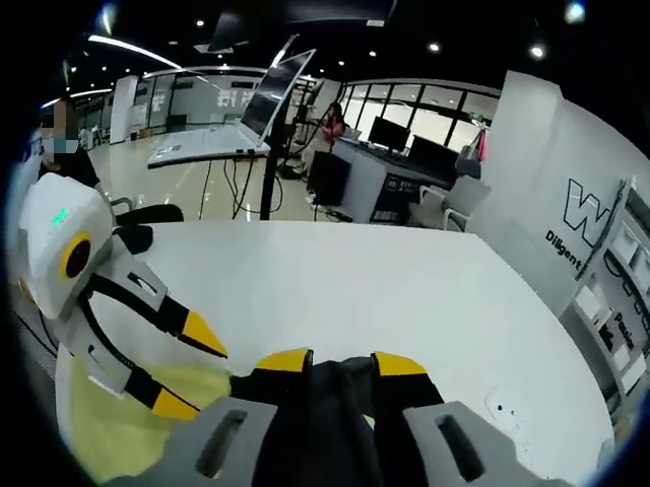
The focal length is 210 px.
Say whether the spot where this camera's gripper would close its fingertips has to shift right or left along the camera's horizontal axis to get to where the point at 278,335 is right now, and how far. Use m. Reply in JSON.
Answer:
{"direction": "left", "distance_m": 0.078}

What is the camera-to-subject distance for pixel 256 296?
0.259m

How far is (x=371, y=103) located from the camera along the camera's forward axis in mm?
4113

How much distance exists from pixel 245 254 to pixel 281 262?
61 mm

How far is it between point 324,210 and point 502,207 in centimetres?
193.3

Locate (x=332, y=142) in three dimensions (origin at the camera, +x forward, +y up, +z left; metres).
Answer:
(2.469, 1.427, 0.068)

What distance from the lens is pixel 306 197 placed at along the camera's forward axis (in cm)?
239.5

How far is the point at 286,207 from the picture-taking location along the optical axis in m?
2.095

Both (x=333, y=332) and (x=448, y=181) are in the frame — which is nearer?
(x=333, y=332)

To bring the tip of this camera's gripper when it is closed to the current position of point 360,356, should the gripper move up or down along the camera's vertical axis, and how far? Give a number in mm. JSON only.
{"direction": "down", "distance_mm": 60}

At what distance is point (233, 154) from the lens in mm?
357

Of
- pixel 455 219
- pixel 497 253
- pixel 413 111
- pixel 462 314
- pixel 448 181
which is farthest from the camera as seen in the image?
pixel 413 111

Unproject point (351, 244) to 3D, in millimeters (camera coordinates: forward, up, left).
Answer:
(428, 20, -28)

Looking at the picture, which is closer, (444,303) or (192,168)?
(444,303)

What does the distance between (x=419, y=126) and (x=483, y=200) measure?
249.5 cm

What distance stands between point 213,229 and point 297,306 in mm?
221

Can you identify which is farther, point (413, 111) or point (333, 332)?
point (413, 111)

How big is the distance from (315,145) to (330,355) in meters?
2.886

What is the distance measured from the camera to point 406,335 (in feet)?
0.893

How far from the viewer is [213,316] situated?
21.4 cm

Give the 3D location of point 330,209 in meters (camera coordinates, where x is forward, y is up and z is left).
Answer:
(2.278, 0.483, 0.079)

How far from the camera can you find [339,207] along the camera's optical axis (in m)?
2.387

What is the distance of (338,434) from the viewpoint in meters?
0.143

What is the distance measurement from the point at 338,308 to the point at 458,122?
143.51 inches

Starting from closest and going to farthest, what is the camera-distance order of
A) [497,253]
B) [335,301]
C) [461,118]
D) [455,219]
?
[335,301] → [497,253] → [455,219] → [461,118]

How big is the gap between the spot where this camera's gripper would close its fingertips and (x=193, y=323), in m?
0.133

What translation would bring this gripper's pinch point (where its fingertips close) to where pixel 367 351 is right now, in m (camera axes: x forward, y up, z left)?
(0.110, -0.062, -0.024)
